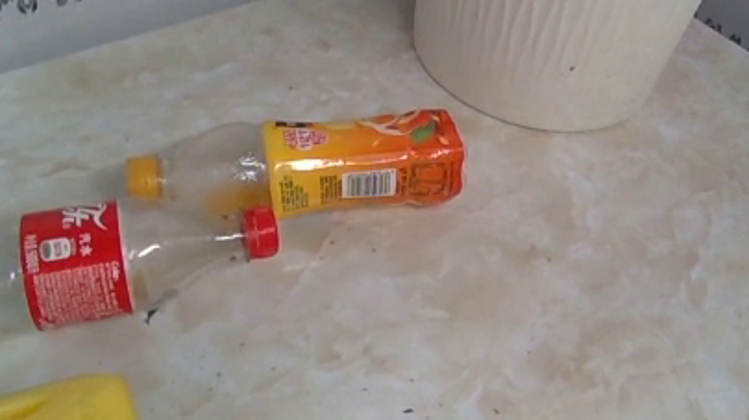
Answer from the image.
The orange label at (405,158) doesn't move. Which way, right or left, does the bottle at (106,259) need to travel in the image to reach it? Right.
If someone slid the bottle over to the orange label, would it travel up or down in the frame? Up.
Will moving the gripper forward by 28 in overshoot the orange label at the fingertips? (yes/no) Yes.
